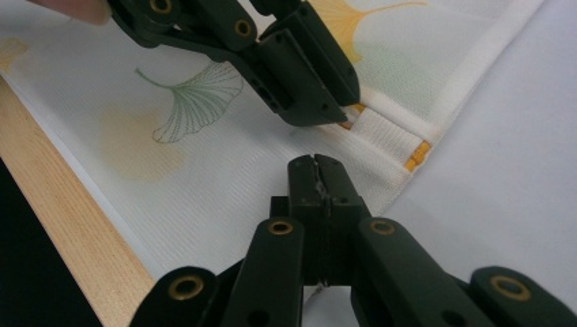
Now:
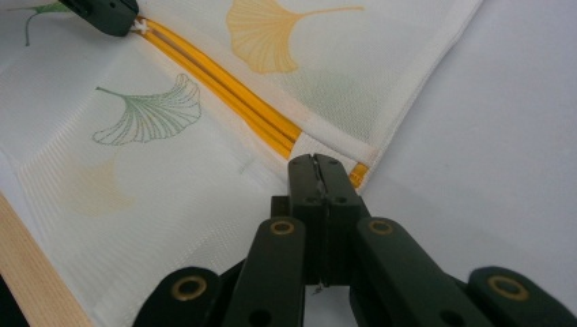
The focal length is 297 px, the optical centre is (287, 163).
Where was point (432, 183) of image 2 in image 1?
[487, 167]
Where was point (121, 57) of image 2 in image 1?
hidden
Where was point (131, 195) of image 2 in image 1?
[184, 151]
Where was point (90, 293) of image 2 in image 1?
[141, 241]
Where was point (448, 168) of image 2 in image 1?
[503, 155]
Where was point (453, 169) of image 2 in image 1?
[509, 156]
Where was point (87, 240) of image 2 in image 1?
[138, 190]
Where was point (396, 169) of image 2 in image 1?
[453, 151]
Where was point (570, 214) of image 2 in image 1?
out of view
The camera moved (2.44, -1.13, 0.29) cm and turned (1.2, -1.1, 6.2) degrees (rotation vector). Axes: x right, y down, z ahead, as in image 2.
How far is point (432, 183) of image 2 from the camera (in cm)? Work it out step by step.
Same point in image 1: (487, 167)
Lens distortion: small
Without the rotation = (487, 167) rotated by (-1.2, 1.1, -6.2) degrees = (495, 151)
Shift in x = 495 - 432 = 63 px
Pixels from centre = 495 - 287 = 208 px
Depth = (focal length * move right - pixels from centre * move ahead) / shift = (297 * 2.44 - 208 * 0.29) / 63 = (724.68 - 60.32) / 63 = 664.36 / 63 = 10.5 cm
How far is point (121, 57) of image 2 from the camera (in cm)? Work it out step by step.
Same point in image 1: hidden, so can't triangulate
Estimated depth ~ 16.2 cm
